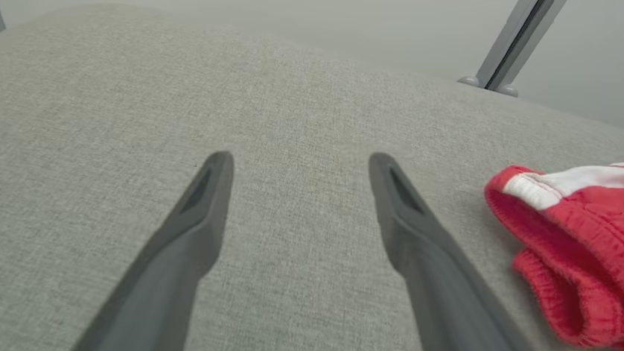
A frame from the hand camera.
Operator: How far apart are the point at (x=208, y=329) and the point at (x=323, y=321) in real space, point to point? Use mm. Leave out the unit.
Robot: 51
Operator: Is the point at (x=570, y=26) located more distant from the camera compared to the point at (x=90, y=84)? Return a boolean.
Robot: true
Operator: Tell me the distance from the viewpoint to the point at (x=323, y=321). Use mm. Leave out the unit.
Robot: 172
